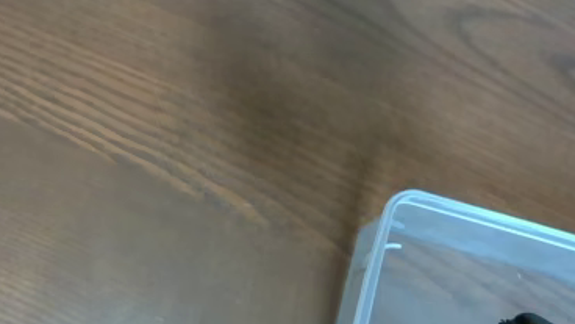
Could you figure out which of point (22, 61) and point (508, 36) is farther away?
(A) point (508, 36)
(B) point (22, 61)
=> (A) point (508, 36)
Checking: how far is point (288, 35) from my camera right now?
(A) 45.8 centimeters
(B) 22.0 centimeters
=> (A) 45.8 centimeters
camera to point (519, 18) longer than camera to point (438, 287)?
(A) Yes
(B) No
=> (A) Yes
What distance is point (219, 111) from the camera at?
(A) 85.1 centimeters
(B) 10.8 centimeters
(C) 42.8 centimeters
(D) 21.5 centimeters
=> (C) 42.8 centimeters
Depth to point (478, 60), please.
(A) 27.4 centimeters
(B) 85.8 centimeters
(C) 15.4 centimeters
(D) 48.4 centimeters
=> (D) 48.4 centimeters
